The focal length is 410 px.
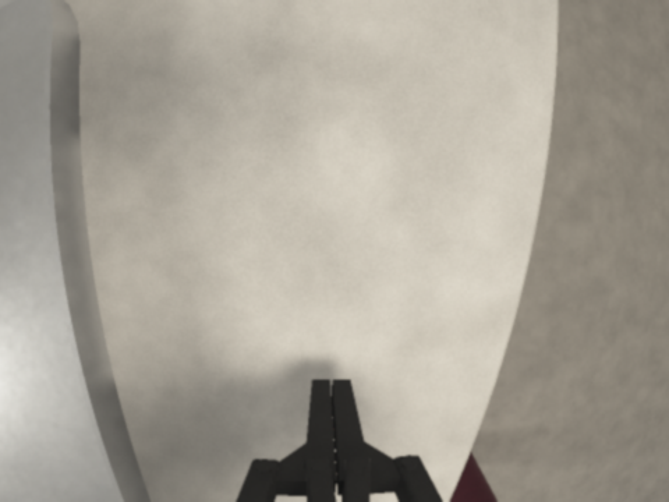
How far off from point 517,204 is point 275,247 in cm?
9.4

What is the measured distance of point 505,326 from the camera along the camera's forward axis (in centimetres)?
15.4

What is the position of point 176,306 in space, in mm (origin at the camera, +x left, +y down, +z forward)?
(61, 21, 151)

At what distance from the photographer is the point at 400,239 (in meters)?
0.149

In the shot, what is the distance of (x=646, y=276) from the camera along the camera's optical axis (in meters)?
0.793

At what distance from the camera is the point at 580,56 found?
73.4 centimetres

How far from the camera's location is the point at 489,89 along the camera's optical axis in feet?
0.469

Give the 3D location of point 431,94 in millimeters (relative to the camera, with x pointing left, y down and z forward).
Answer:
(-36, -58, 143)

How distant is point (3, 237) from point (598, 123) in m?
0.989

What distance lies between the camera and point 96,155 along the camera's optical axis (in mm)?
143

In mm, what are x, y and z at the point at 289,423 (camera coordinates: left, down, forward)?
(18, 70, 157)

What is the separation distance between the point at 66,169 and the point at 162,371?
0.294 feet

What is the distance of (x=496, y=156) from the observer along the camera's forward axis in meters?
0.146

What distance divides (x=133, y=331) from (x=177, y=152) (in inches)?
2.91

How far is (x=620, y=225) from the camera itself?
2.552 ft

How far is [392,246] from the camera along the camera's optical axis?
0.149 m

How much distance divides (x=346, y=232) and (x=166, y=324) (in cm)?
7.9
